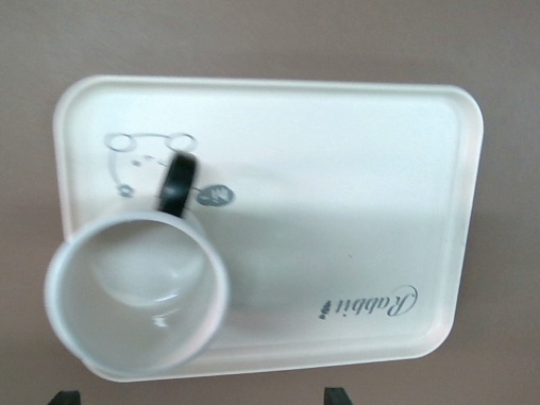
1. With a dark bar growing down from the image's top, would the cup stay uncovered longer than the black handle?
Yes
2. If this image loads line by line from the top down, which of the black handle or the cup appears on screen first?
The black handle
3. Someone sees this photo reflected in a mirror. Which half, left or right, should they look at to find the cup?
Right
